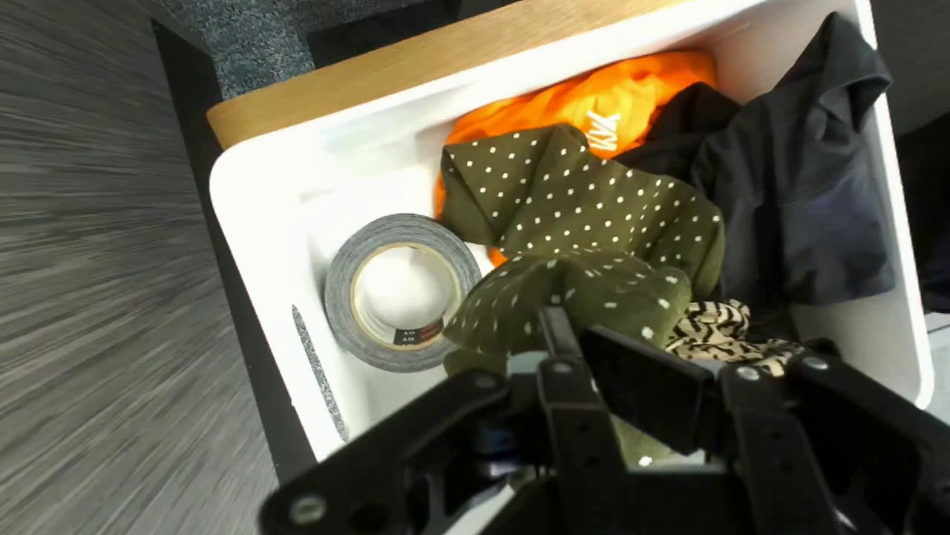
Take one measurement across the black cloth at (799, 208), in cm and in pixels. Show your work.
True size: about 14.8 cm
Edges: (746, 105), (846, 300)
Apparent size = sqrt((846 - 746)^2 + (300 - 105)^2) = 219 px
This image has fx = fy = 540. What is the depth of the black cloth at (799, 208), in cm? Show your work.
Depth = focal length * true size / apparent size = 540 * 14.8 / 219 = 36.5 cm
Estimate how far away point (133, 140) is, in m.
0.650
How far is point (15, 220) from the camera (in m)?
0.432
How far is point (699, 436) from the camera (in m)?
0.095
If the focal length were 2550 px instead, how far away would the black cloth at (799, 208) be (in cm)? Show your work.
Depth = focal length * true size / apparent size = 2550 * 14.8 / 219 = 172.3 cm
